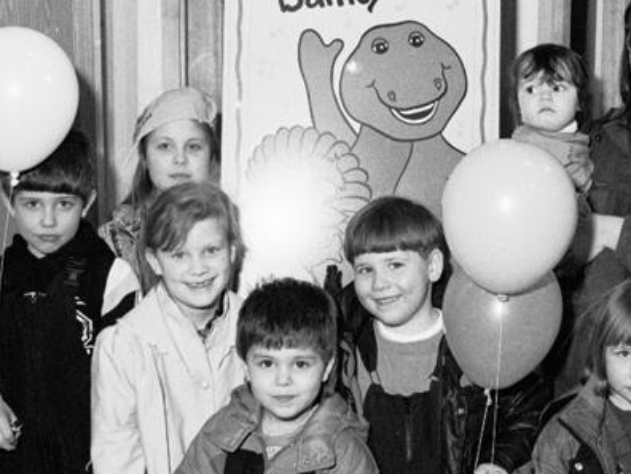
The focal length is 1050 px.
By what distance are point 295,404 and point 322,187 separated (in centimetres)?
90

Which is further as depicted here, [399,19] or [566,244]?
[399,19]

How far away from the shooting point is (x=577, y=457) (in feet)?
5.93

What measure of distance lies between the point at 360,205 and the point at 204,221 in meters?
0.69

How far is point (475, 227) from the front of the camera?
1.73 metres

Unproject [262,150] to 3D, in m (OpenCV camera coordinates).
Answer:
(-0.13, -0.21, 2.60)

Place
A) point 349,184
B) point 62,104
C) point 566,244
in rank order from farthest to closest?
point 349,184
point 62,104
point 566,244

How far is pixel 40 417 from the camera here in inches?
85.8

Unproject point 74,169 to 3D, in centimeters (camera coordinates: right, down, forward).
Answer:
(-49, -14, 221)

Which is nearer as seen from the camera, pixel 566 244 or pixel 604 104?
pixel 566 244

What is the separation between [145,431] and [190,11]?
165cm

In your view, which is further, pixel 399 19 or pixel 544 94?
pixel 399 19

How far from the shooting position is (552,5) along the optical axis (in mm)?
3210

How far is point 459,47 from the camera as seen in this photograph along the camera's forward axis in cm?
264

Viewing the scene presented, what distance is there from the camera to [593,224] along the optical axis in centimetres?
205

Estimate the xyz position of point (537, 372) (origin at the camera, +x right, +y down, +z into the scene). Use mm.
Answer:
(443, 270, 2057)

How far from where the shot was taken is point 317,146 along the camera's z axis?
2.61m

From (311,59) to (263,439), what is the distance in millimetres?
1134

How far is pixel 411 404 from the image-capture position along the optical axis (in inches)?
74.2

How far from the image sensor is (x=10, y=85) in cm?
207

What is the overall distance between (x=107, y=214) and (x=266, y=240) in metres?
0.92

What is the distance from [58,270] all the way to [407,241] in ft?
2.47

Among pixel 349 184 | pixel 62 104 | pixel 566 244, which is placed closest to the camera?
pixel 566 244
